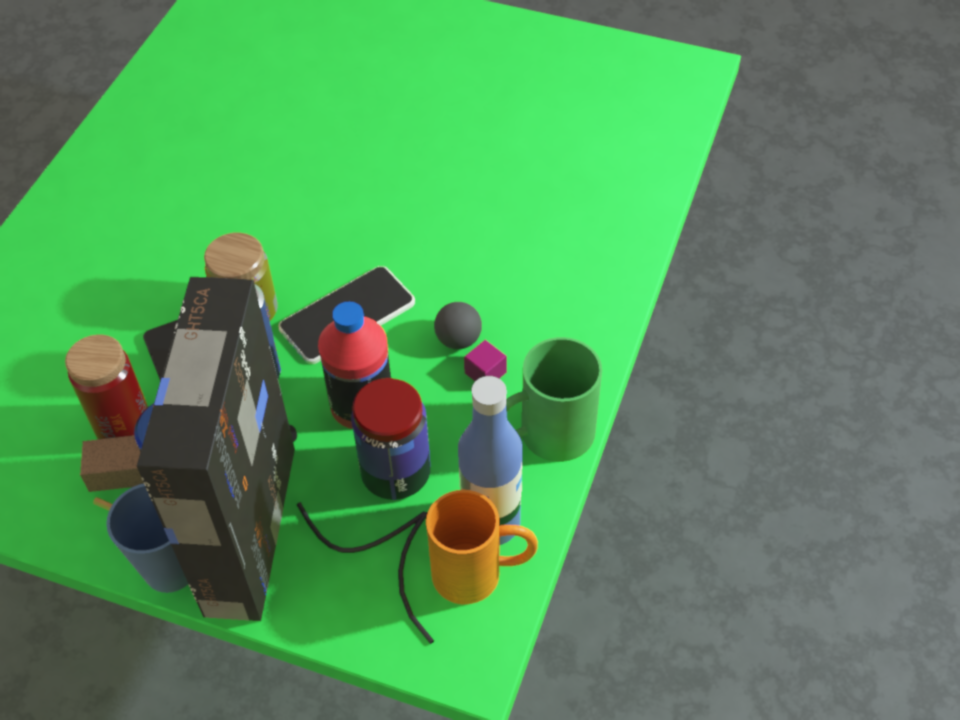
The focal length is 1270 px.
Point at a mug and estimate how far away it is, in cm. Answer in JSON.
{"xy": [557, 418], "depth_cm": 126.8}
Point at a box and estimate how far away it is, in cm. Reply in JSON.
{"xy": [110, 464], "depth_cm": 129.8}
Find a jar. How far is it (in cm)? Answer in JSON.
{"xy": [105, 386], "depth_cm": 126.4}
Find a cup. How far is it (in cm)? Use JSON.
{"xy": [144, 533], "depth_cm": 124.6}
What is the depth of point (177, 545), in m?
1.114
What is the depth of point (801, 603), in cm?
196.1
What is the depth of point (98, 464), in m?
1.298
